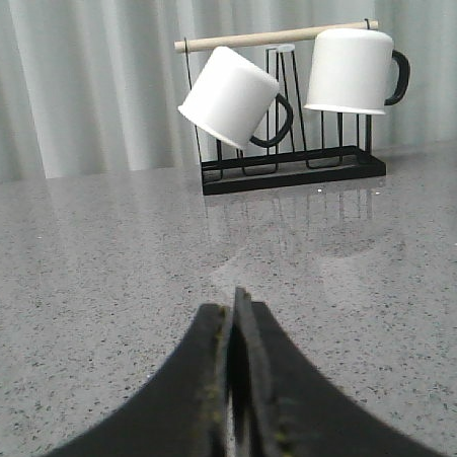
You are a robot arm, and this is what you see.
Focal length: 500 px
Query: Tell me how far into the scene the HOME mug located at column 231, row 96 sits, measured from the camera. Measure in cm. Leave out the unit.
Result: 54.1
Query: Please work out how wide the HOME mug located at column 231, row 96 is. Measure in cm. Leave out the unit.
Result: 8.7
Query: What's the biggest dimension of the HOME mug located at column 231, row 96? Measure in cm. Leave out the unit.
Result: 12.5
